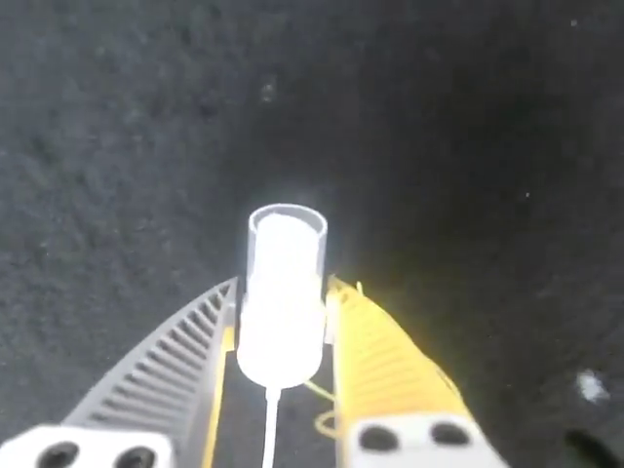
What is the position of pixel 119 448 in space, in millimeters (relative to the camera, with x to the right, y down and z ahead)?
(-28, 35, 70)

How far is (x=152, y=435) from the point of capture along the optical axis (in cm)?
7.5

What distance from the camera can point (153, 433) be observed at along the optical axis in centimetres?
7.7

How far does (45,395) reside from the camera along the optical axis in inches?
6.41

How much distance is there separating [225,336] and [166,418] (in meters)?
0.027

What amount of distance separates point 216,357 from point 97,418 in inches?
1.04

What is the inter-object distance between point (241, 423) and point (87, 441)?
0.354ft

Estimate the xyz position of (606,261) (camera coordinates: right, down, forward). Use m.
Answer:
(0.089, 0.010, 0.128)

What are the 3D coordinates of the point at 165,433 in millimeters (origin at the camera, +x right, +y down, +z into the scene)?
(-24, 36, 78)

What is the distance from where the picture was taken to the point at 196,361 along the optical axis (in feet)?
0.315

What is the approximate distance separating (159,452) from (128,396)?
0.019 metres

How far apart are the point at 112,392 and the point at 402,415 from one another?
5.5 cm

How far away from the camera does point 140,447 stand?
7.1cm

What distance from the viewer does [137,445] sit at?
0.233 ft

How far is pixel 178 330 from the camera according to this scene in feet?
0.338

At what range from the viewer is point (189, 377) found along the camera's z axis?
0.092m

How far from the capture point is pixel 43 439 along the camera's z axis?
7.1 cm
